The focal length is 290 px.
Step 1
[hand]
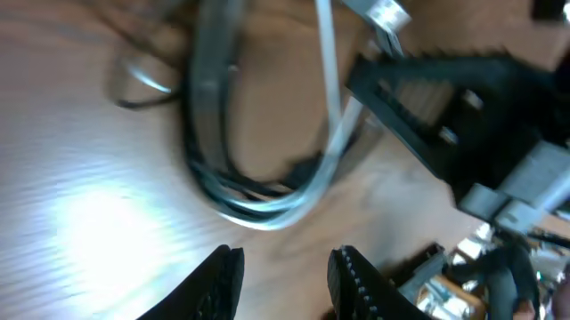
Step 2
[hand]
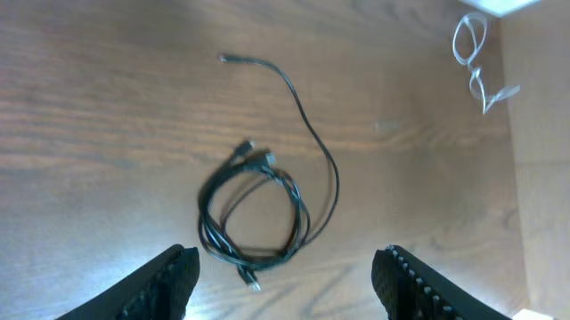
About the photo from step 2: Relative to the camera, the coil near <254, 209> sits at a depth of 381 mm.
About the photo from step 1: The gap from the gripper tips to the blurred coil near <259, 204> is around 193 mm.
